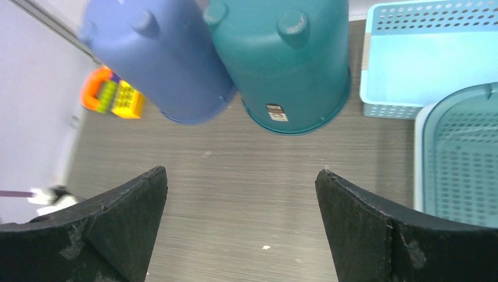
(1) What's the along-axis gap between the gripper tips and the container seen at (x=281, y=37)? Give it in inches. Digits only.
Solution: 8.7
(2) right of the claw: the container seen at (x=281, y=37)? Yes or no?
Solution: yes
